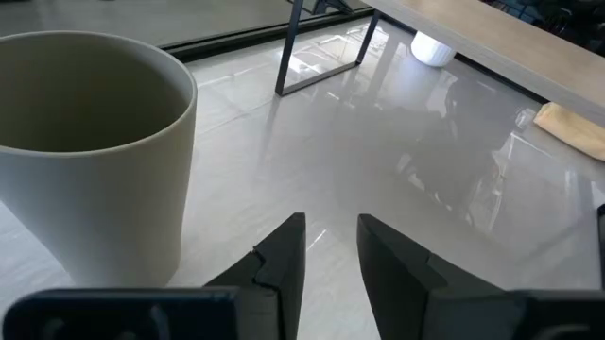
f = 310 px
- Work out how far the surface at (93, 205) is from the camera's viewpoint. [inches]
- 4.2 inches
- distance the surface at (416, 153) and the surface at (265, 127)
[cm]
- 19.0 centimeters
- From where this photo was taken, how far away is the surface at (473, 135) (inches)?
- 17.8 inches
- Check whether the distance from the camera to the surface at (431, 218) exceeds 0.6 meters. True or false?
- false
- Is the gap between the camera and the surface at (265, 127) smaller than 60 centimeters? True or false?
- true
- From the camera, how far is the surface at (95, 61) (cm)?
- 13.3 centimeters
